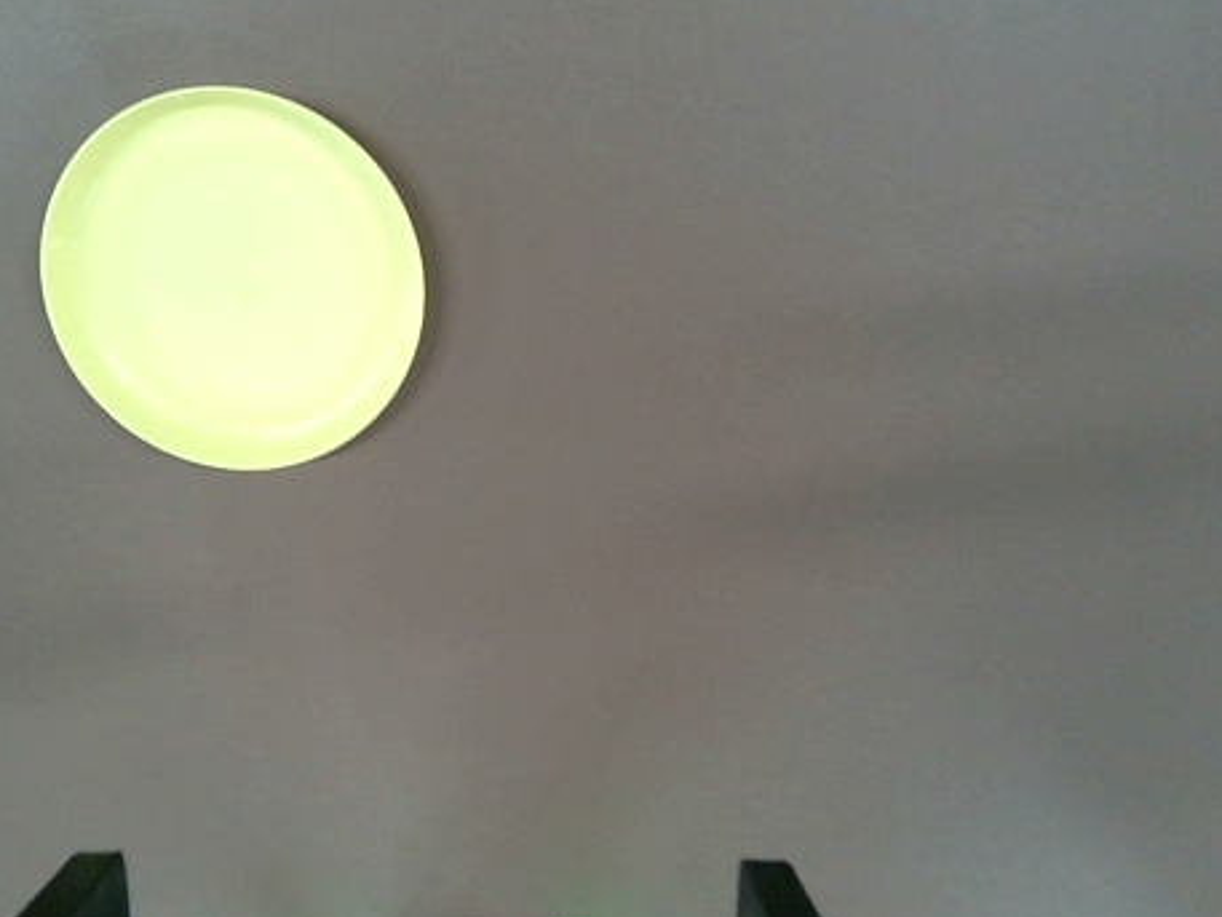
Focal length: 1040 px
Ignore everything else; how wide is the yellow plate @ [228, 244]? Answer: 18.2 cm
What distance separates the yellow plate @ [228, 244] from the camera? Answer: 50.3 cm
